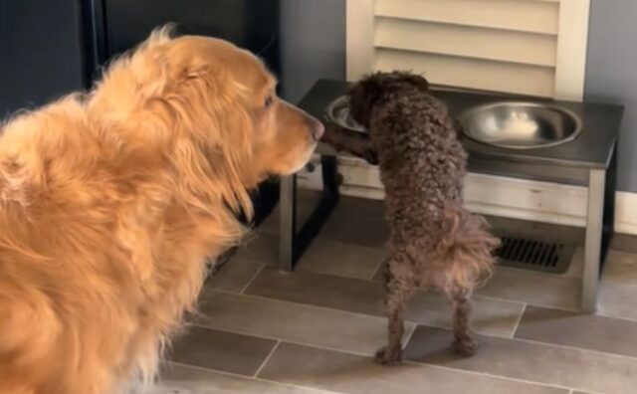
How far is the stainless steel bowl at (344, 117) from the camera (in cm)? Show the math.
Endpoints: (342, 94), (363, 134)
True span ≈ 10.8 cm
Apparent span = √((363 - 342)² + (134 - 94)²) = 45 px
Focal length ≈ 1170 px
Depth = focal length × true span / apparent span = 1170 × 10.8 / 45 = 280.8 cm
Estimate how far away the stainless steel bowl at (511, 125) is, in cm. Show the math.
Endpoints: (460, 125), (582, 125)
True span ≈ 30.2 cm
Apparent span = 582 - 460 = 122 px
Depth = focal length × true span / apparent span = 1170 × 30.2 / 122 = 289.6 cm
